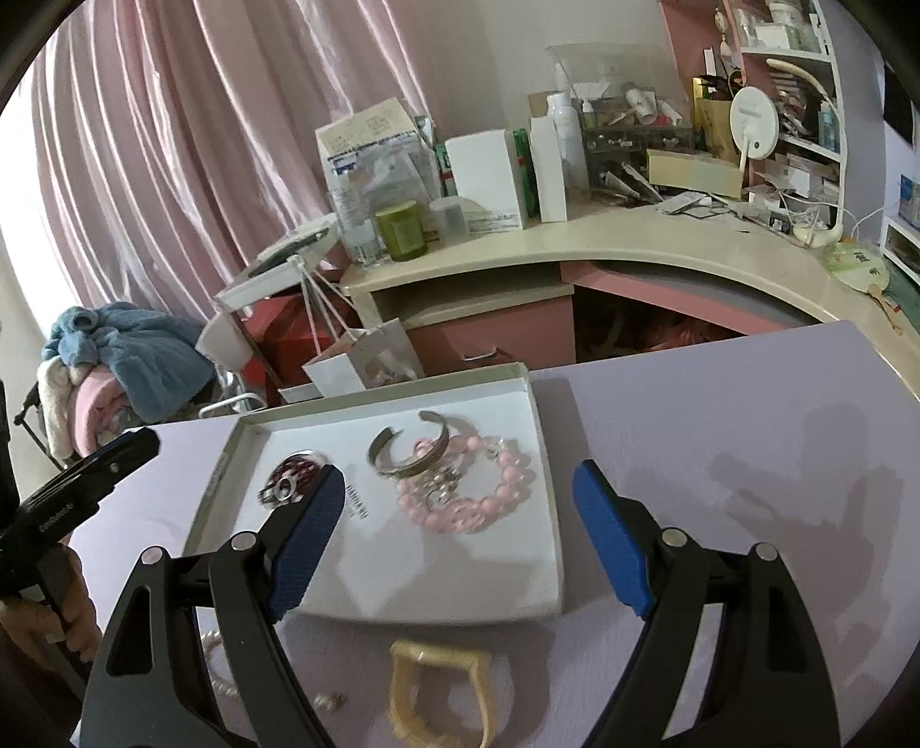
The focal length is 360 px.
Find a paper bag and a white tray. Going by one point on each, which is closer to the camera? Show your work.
Paper bag: pixel (381, 357), depth: about 62.4 cm
White tray: pixel (384, 569), depth: about 20.3 cm
Depths: 20.3 < 62.4
Answer: white tray
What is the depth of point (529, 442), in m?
0.250
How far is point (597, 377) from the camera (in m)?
0.283
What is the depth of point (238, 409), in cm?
78.3
